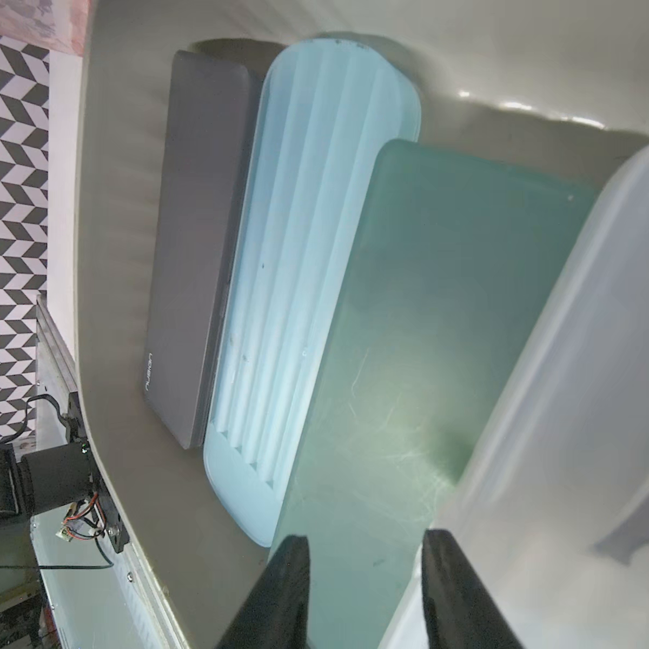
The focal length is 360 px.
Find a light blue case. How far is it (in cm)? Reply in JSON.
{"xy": [340, 104], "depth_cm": 13.3}
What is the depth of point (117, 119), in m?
0.19
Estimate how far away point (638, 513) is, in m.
0.10
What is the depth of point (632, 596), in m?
0.10
